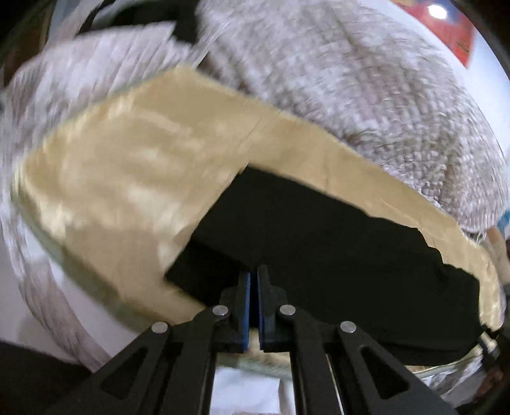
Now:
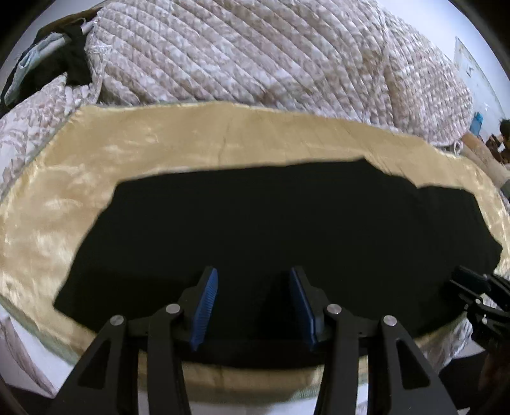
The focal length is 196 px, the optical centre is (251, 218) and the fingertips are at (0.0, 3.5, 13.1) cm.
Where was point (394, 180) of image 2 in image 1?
[431, 252]
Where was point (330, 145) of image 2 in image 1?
[395, 207]
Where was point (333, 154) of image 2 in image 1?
[397, 216]
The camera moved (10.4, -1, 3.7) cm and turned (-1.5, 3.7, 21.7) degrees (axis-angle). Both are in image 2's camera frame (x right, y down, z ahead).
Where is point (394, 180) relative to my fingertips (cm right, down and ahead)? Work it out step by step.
In image 1: (431, 252)
Lens distortion: too large to triangulate
Estimated depth: about 22.4 cm
Right of the camera: about 20.7 cm
Down from the camera: about -5.6 cm
Offset = (right, down, depth) - fingertips = (20.7, -5.6, 22.4) - (0.0, 3.5, 13.1) = (20.7, -9.1, 9.3) cm
Would closing now pinch that exact spot? no
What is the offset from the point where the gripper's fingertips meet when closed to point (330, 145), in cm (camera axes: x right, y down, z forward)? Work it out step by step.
In image 1: (395, 207)
Lens distortion: too large to triangulate
Estimated depth: about 28.7 cm
Right of the camera: about 12.9 cm
Down from the camera: about -12.0 cm
Offset = (right, down, depth) - fingertips = (12.9, -12.0, 28.7) - (0.0, 3.5, 13.1) = (12.9, -15.5, 15.6) cm
Would closing now pinch that exact spot? no
